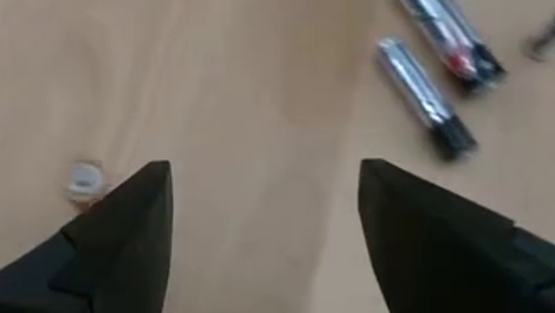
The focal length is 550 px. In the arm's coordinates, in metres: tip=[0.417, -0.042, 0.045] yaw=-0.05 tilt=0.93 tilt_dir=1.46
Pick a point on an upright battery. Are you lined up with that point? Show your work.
Upright battery: pixel (84, 182)
Spot straight below the gripper: (234, 250)
Offset right in the image: about -0.043 m
Offset up in the image: about 0.018 m
Image right, in the arm's axes = (cos(yaw), sin(yaw)) = (cos(-0.05), sin(-0.05)) = (0.999, -0.050)
Image up, in the arm's axes = (-sin(yaw), cos(yaw)) = (0.050, 0.999)
Move = offset right * image right + offset up * image up = -0.043 * (0.999, -0.050) + 0.018 * (0.050, 0.999) = (-0.042, 0.020) m
New position = tip + move = (0.417, -0.042) + (-0.042, 0.020) = (0.375, -0.022) m
Length of the move = sqrt((-0.042)^2 + 0.020^2) = 0.047 m
Lined up (within 0.02 m)? 0.047 >= 0.02, so no
